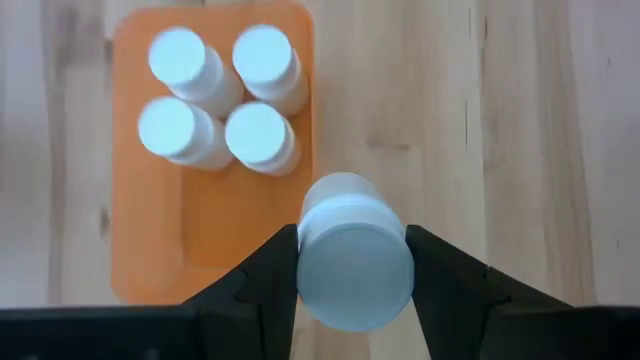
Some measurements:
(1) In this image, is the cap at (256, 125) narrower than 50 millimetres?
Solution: Yep.
